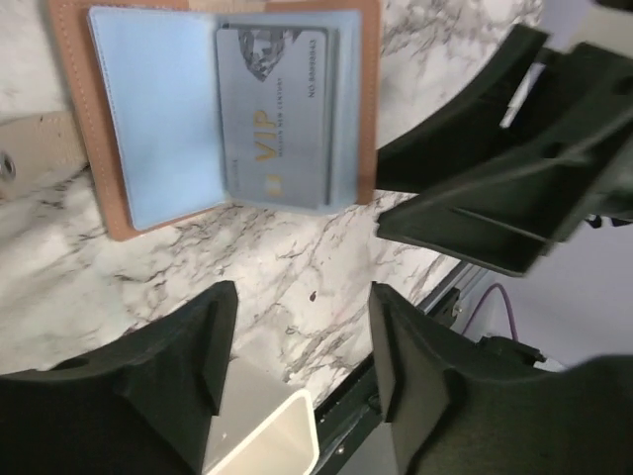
What is the distance between point x=454, y=324 and point x=217, y=364, measured point to point? Give it in inches. Tell me briefly. -> Just about 23.1 in.
Please identify which of point x=217, y=364 and point x=467, y=24 is nearest the camera. Tell me briefly. -> Point x=217, y=364 is closer.
What's the distance from my viewpoint to point x=501, y=192? Give it in inches. Tell me briefly. -> 7.0 in.
Checking: how far is point x=597, y=329 from my camera right now? Give it in inches. Tell me briefly. -> Maybe 27.0 in.
Guess how far point x=152, y=135 is from the lens. Give it in inches. Tell me briefly. -> 7.0 in, roughly.
